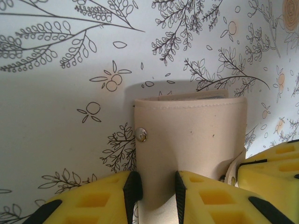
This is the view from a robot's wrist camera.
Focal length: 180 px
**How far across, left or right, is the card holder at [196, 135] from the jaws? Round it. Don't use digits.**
right by two centimetres

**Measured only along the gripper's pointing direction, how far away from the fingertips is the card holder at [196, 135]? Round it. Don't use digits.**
one centimetre

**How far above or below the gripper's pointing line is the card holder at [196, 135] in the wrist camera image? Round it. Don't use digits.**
up by two centimetres

